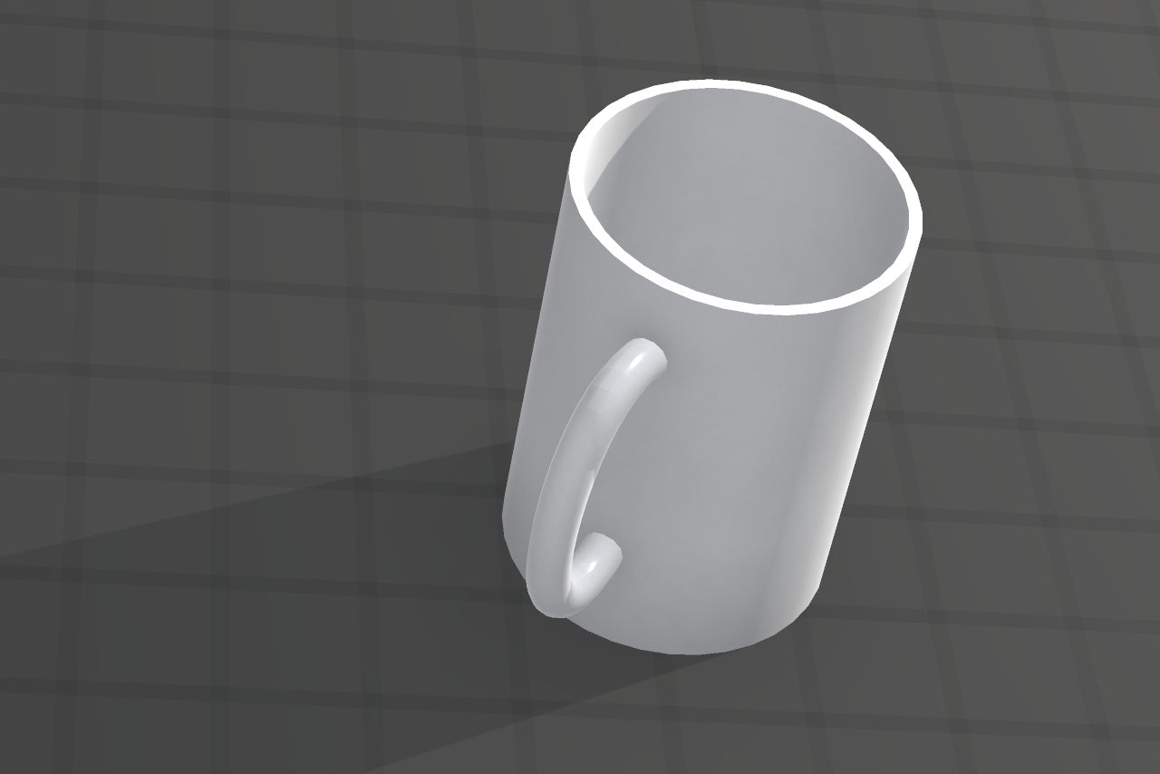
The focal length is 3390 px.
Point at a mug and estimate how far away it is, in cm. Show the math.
Position in the image: (701, 371)
Edges: (615, 642), (777, 89)
Apparent size = √((777 − 615)² + (642 − 89)²) = 576 px
Physical size ≈ 13.2 cm
Distance from the camera = focal length × physical size / apparent size = 3390 × 13.2 / 576 = 77.7 cm
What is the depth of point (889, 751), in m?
0.77
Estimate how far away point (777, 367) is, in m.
0.72
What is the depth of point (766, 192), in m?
0.78
